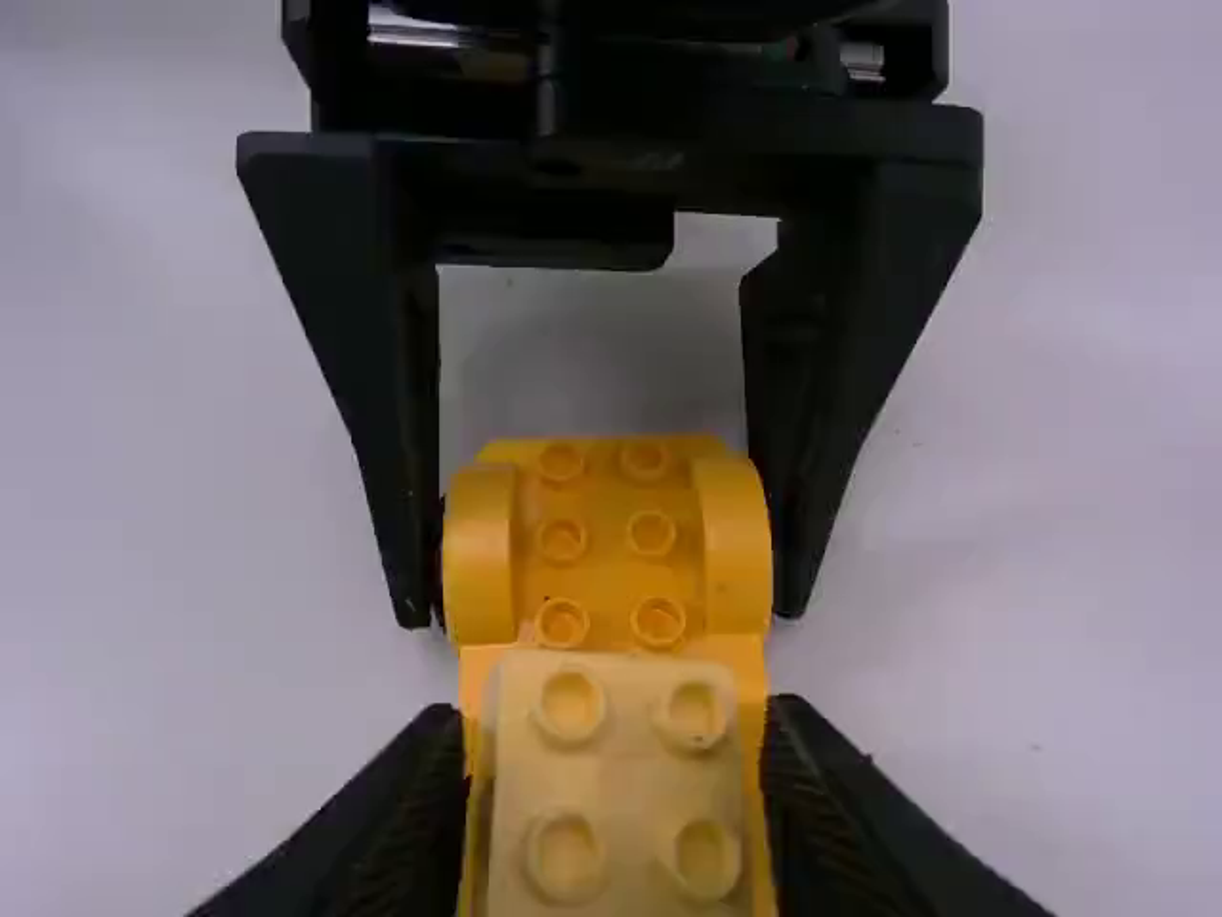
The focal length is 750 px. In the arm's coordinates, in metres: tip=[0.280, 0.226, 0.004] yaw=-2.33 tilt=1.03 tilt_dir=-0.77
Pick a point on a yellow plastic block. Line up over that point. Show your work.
Yellow plastic block: at (608, 810)
Spot straight below the gripper: (618, 741)
Offset right in the image ~ -0.002 m
Offset up in the image ~ -0.008 m
Image right, in the arm's axes = (cos(yaw), sin(yaw)) = (cos(-2.33), sin(-2.33)) = (-0.688, -0.725)
Image up, in the arm's axes = (-sin(yaw), cos(yaw)) = (0.725, -0.688)
Move = offset right * image right + offset up * image up = -0.002 * (-0.688, -0.725) + (-0.008) * (0.725, -0.688) = (-0.004, 0.007) m
New position = tip + move = (0.280, 0.226) + (-0.004, 0.007) = (0.276, 0.233) m
Distance to move = sqrt((-0.004)**2 + 0.007**2) = 0.008 m
Lined up before the move (within 0.02 m)? 0.008 < 0.02, so yes
